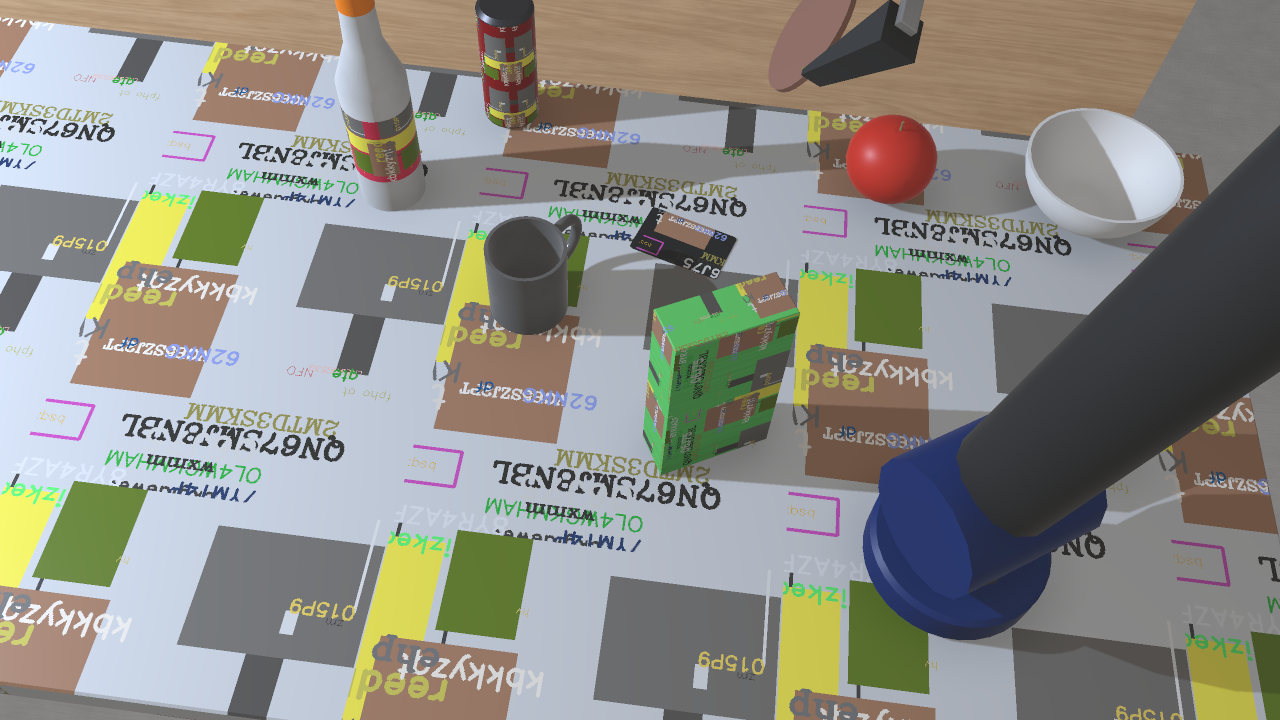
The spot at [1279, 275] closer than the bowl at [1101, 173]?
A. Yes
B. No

A. Yes

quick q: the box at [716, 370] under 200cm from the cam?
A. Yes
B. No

A. Yes

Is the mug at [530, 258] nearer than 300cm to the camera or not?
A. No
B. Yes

B. Yes

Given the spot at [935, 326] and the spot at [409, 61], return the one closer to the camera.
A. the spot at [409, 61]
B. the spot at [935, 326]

B. the spot at [935, 326]

